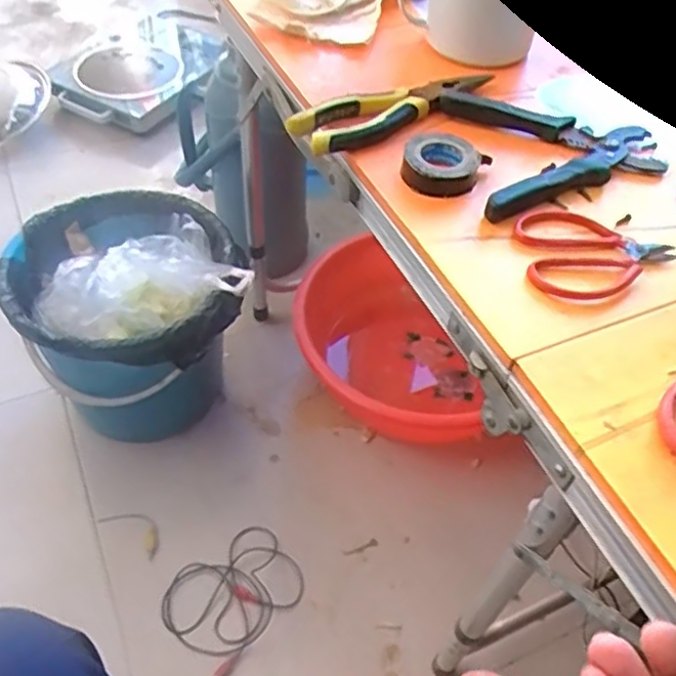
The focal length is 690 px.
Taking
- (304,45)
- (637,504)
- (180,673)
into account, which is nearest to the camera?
(637,504)

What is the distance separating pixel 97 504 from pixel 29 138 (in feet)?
2.25

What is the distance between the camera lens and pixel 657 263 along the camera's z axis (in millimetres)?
444

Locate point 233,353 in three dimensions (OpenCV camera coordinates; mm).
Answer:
(-162, 25, 1066)

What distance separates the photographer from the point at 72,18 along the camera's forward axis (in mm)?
1336

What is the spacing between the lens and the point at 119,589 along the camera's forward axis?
81.8 centimetres

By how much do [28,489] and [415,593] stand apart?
50.6 centimetres

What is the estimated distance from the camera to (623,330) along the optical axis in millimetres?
408

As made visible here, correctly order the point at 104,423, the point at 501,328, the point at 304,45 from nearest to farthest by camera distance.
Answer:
1. the point at 501,328
2. the point at 304,45
3. the point at 104,423

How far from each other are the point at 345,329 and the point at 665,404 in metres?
0.70

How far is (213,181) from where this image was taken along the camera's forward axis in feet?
3.26

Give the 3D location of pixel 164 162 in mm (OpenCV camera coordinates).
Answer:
(-326, -330, 1293)

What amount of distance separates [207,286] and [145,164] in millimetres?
581

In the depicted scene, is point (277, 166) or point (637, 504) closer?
point (637, 504)

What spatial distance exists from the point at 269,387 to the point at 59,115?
2.077 ft

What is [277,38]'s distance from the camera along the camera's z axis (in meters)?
0.59

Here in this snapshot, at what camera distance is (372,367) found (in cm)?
106.9

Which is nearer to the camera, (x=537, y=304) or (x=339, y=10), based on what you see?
(x=537, y=304)

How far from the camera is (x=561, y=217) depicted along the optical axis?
0.47 meters

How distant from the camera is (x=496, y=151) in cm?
51.2

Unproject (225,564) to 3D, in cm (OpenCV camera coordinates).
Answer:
(-13.7, 27.7, 84.2)

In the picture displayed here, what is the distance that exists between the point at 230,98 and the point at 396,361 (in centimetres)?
46.4
